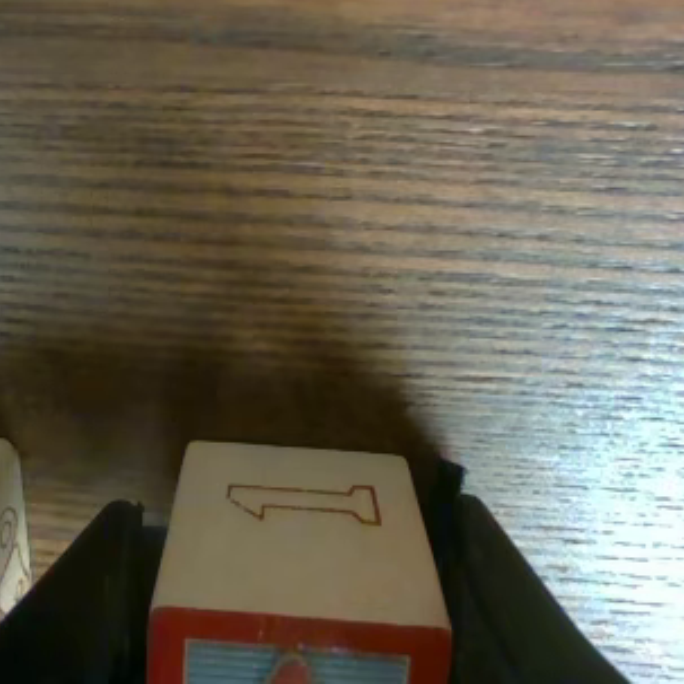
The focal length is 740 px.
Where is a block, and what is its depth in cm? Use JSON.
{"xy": [294, 594], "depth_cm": 7.2}
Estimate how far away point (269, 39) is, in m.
0.083
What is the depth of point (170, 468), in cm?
10.1
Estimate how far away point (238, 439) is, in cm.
9.9
